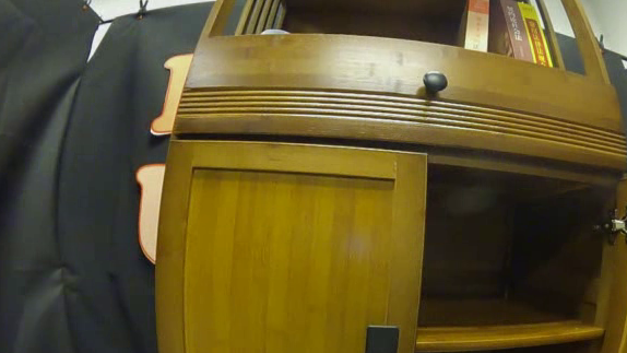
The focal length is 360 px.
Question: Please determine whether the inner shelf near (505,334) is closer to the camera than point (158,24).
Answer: Yep

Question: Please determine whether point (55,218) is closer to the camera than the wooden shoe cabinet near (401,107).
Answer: Nope

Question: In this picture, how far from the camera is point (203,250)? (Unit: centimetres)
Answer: The camera is 33.5cm from point (203,250).

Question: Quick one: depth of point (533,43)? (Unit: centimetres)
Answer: Somewhere near 47.1cm.

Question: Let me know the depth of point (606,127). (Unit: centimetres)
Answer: It's 32.8cm away.

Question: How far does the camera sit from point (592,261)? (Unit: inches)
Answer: Roughly 13.8in.

